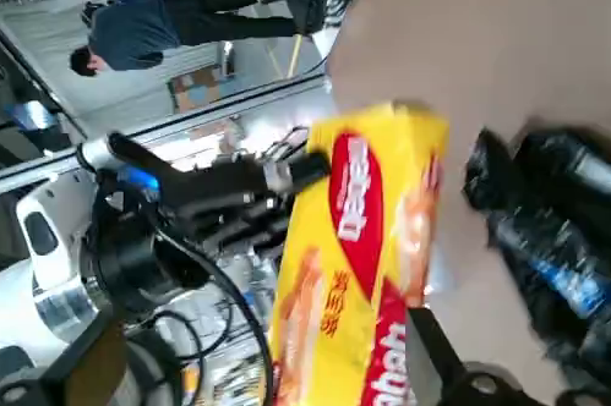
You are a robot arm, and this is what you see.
The gap between the jaw tips and the yellow box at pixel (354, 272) is about 9.3 centimeters.
